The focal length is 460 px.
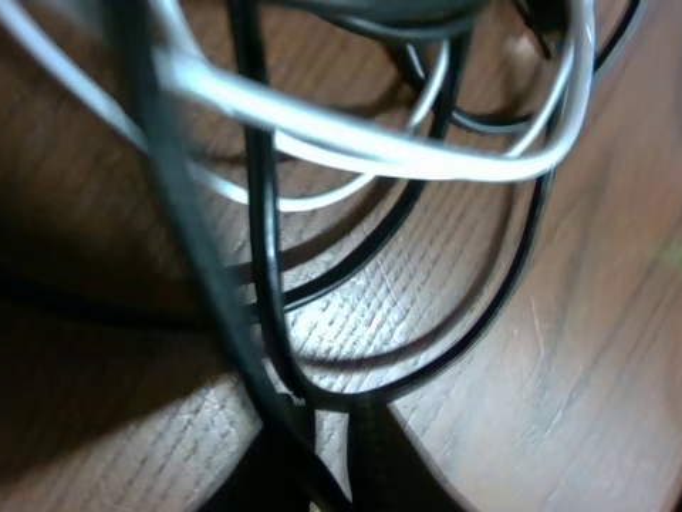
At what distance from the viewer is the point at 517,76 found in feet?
0.454

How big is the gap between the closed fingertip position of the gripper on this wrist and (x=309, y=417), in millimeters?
26

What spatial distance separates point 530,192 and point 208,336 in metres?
0.110

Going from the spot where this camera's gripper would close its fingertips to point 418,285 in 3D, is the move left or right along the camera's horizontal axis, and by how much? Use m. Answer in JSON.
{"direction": "right", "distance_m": 0.025}

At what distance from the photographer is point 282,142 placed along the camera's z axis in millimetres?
100

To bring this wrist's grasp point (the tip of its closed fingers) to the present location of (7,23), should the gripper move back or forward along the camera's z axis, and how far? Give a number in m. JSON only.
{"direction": "back", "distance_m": 0.019}

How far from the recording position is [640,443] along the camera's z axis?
225 mm

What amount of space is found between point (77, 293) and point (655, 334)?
0.233 m

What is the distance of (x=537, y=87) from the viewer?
14.4 cm

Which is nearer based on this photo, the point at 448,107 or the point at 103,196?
the point at 103,196

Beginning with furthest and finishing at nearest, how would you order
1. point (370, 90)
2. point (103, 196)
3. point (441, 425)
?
point (441, 425), point (370, 90), point (103, 196)

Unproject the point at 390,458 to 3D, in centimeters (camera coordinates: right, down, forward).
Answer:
(0.7, 2.9, 6.7)

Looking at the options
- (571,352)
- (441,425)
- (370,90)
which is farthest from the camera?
(571,352)

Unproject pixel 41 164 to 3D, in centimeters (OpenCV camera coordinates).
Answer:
(-5.5, -1.7, 8.3)

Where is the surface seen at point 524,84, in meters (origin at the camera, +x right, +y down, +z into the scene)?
(0.056, -0.052, 0.141)

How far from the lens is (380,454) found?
0.224ft

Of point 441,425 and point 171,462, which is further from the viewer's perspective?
point 441,425

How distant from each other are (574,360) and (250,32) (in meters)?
0.166

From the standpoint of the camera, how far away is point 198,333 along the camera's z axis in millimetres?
104

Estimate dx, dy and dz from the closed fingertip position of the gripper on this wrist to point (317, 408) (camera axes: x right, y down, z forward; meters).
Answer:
(-0.004, 0.007, 0.029)

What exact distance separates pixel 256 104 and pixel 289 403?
2.32 inches

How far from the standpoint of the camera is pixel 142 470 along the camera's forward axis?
10.3cm

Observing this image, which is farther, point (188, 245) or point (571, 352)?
point (571, 352)

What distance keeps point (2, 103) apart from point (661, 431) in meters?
0.294

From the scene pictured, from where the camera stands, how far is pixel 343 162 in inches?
4.22

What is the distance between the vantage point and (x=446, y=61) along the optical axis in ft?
0.397
